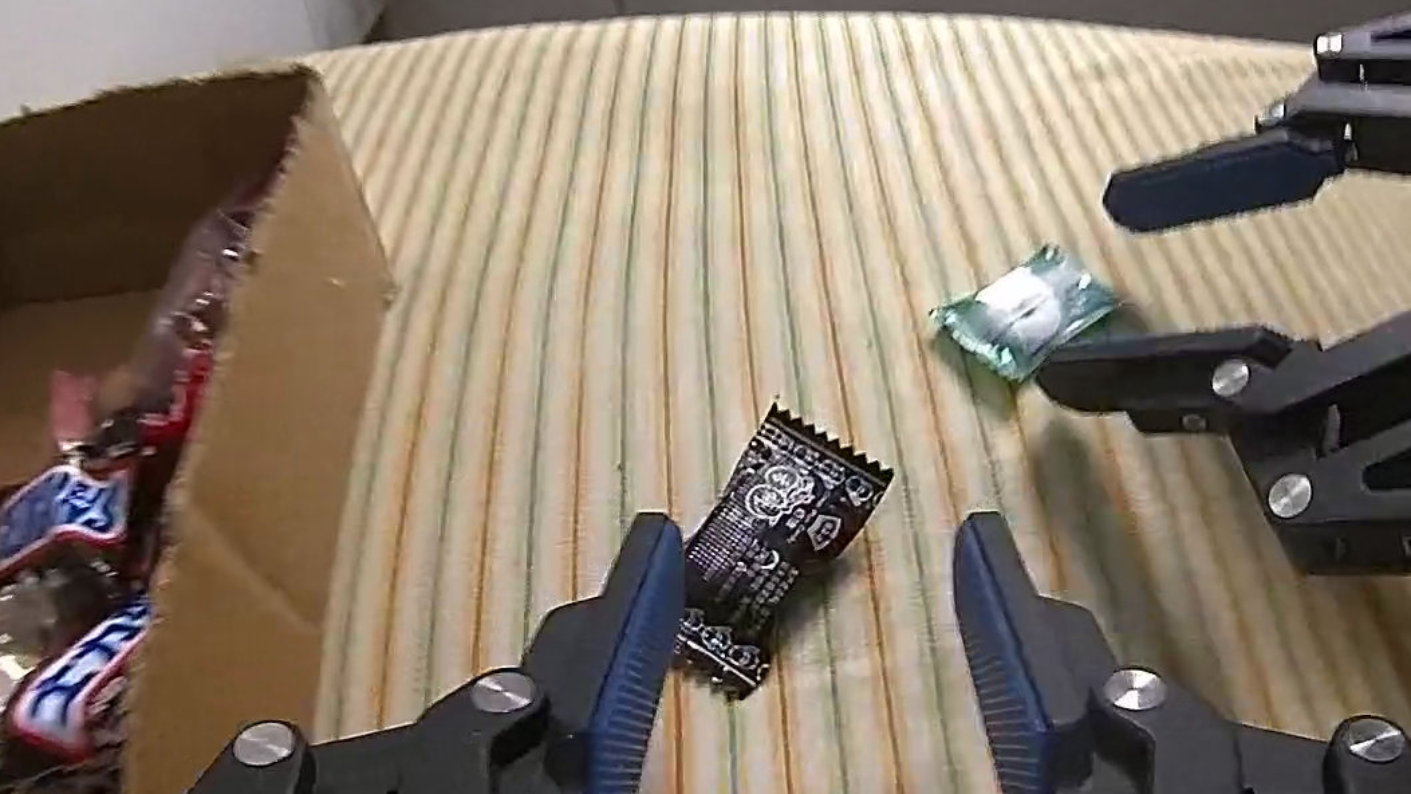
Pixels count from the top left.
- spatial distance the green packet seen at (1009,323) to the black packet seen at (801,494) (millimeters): 66
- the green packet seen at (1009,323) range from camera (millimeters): 186
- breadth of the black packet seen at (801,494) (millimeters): 21
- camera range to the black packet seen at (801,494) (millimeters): 153
